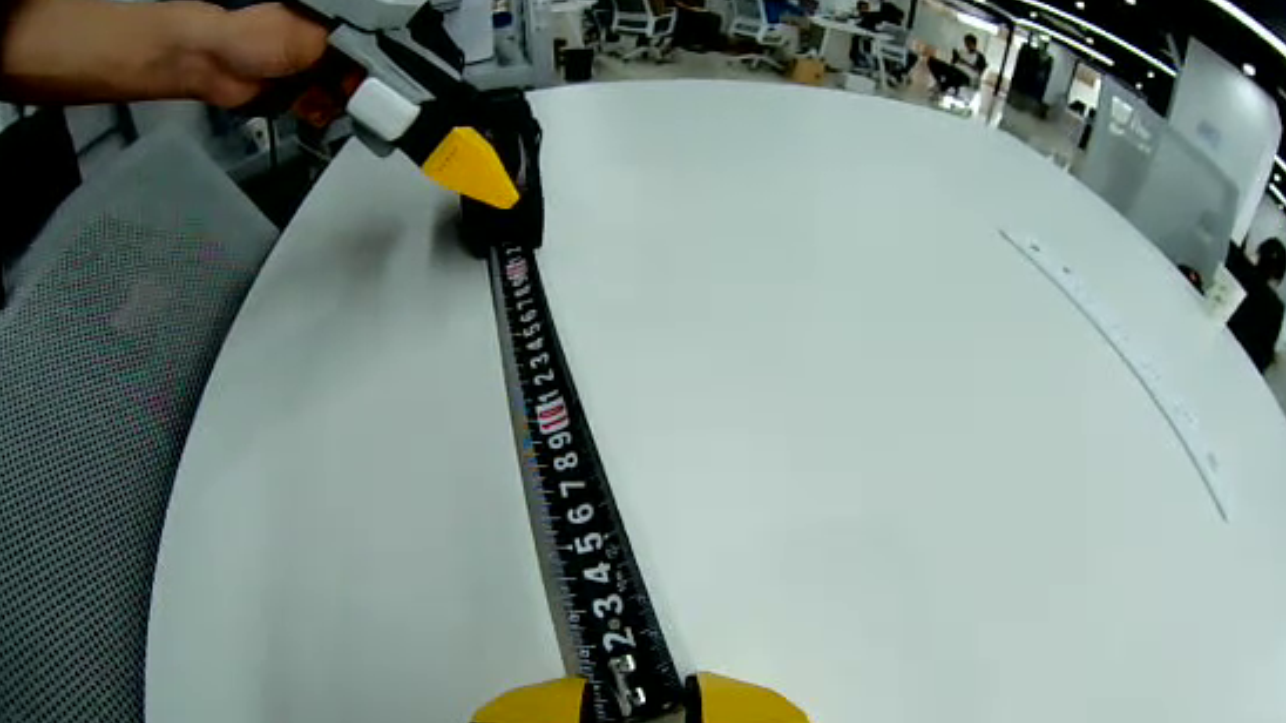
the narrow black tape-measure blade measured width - 26mm.
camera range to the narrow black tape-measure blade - 121mm.
